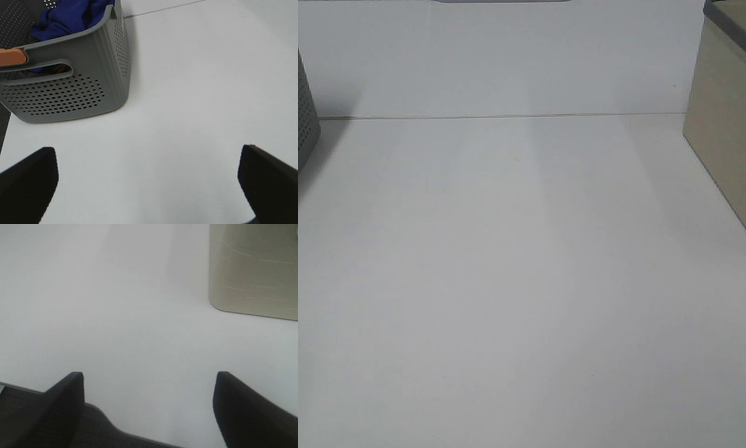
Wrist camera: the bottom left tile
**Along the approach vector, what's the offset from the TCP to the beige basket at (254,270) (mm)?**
roughly 233 millimeters

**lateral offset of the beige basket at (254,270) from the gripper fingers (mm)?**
right: 152 millimeters

